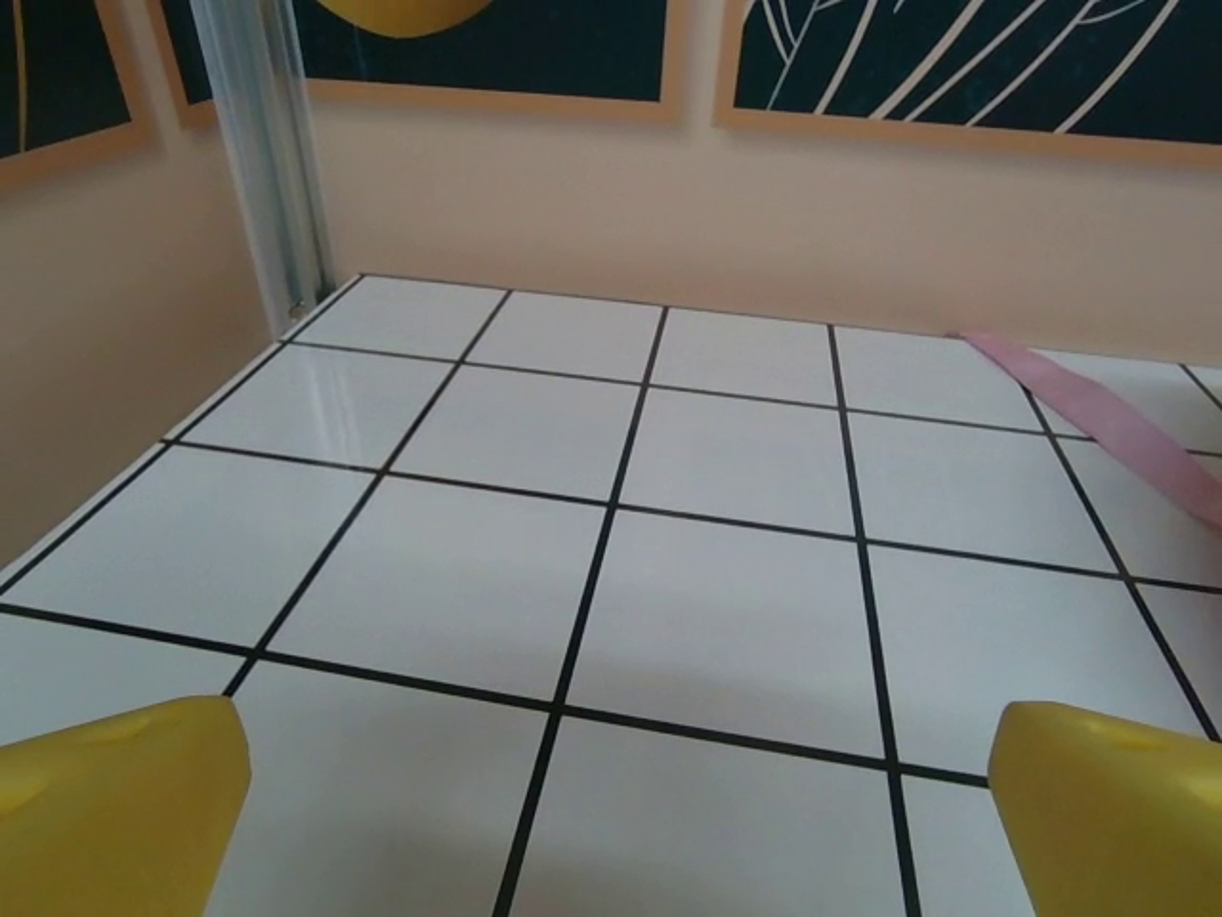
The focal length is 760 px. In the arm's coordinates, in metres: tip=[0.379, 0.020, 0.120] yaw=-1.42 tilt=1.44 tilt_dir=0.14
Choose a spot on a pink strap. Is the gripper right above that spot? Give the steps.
Pink strap: at (1075, 396)
Where the gripper would land: below the picture
Gap right in the picture ≈ 0.247 m
Gap up in the picture ≈ 0.286 m
Picture right, in the arm's axes = (cos(yaw), sin(yaw)) = (cos(-1.42), sin(-1.42)) = (0.150, -0.989)
Picture up, in the arm's axes = (-sin(yaw), cos(yaw)) = (0.989, 0.150)
Move = gap right × picture right + gap up × picture up = 0.247 × (0.150, -0.989) + 0.286 × (0.989, 0.150) = (0.320, -0.201) m
Target = tip + move = (0.379, 0.020) + (0.320, -0.201) = (0.699, -0.181) m
Distance to move = √(0.320² + (-0.201)²) = 0.378 m
Lined up (within 0.02 m)? 0.378 ≥ 0.02, so no
